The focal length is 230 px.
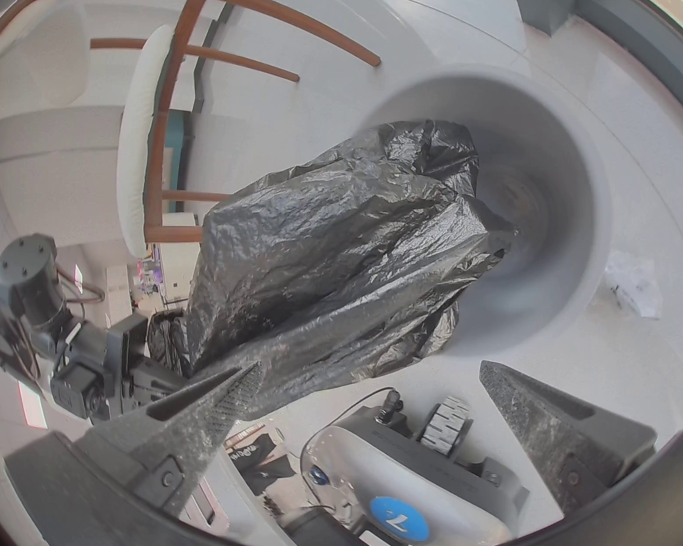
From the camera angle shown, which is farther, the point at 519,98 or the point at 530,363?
the point at 530,363

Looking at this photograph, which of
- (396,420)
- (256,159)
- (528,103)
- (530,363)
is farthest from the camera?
(256,159)

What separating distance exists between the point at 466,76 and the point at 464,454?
650 mm

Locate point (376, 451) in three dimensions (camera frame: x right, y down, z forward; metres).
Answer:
(0.042, 0.249, 0.273)

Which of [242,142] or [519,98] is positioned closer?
[519,98]

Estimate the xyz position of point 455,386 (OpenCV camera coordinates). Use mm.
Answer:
(212, 224, 383)

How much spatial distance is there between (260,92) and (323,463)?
1.08 m

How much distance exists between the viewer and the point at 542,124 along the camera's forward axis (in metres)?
0.11

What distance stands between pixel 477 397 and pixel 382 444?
206mm

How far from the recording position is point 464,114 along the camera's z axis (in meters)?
0.17

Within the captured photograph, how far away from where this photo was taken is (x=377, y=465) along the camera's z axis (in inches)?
10.27

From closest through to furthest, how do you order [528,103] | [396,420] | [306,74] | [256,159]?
[528,103]
[396,420]
[306,74]
[256,159]

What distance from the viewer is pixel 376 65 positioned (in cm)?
34.9

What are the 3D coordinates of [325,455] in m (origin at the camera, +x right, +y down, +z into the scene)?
(-0.033, 0.299, 0.323)

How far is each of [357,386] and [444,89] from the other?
646 mm

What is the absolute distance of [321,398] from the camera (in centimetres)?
70.7

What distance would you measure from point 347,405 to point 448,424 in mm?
397

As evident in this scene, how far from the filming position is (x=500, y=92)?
0.379 ft

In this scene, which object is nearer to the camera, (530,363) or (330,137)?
(530,363)

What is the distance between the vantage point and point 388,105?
0.528ft

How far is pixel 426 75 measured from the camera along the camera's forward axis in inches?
5.15

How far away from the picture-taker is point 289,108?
0.57m

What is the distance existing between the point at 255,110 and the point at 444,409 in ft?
3.50
